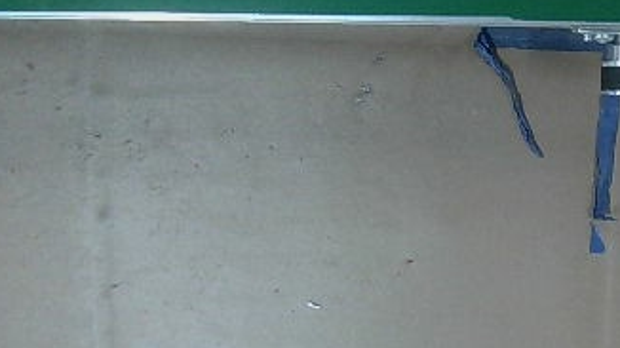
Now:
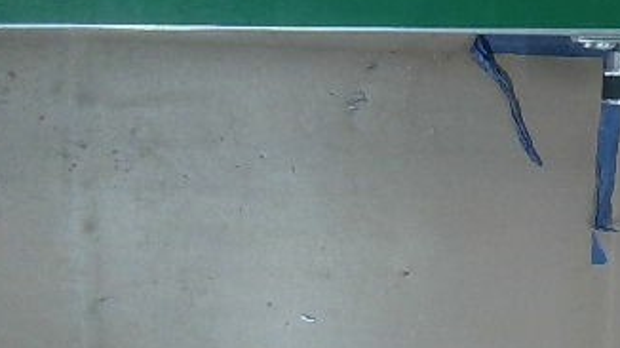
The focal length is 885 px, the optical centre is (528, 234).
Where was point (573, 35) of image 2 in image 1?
[573, 26]
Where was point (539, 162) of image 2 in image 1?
[539, 153]
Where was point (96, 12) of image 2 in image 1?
[114, 2]
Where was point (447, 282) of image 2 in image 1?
[450, 270]
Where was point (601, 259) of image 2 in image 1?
[600, 248]
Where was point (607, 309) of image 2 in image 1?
[605, 296]
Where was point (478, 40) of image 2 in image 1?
[481, 34]
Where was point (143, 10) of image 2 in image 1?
[160, 0]
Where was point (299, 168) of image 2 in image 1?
[307, 158]
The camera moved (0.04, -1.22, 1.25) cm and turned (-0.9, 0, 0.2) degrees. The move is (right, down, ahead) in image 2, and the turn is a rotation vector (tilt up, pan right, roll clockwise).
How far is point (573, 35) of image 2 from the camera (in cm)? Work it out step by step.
Same point in image 1: (573, 26)
Lens distortion: small
Corrected for the turn = (573, 26) rotated by (0.9, 0, -0.2) degrees = (572, 11)
Disparity in y = 11 - 35 = -24 px
Pixels from centre = 11 - 234 = -223 px
Depth = (focal length × move down - pixels from centre × move ahead) / disparity = (885 × (-1.22) - (-223) × 1.25) / (-24) = (-1079.7 - (-278.75)) / (-24) = -800.95 / (-24) = 33.4 cm
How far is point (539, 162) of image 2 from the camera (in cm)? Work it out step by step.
Same point in image 1: (539, 153)
Lens distortion: small
Corrected for the turn = (539, 153) rotated by (0.9, 0, -0.2) degrees = (539, 139)
Disparity in y = 139 - 162 = -23 px
Pixels from centre = 139 - 234 = -95 px
Depth = (focal length × move down - pixels from centre × move ahead) / disparity = (885 × (-1.22) - (-95) × 1.25) / (-23) = (-1079.7 - (-118.75)) / (-23) = -960.95 / (-23) = 41.8 cm
